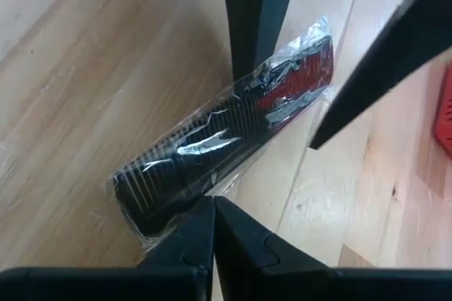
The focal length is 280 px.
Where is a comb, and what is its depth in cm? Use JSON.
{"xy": [162, 183], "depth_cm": 10.3}
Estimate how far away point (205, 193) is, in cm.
11.3
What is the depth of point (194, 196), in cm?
10.9
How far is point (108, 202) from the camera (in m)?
0.109
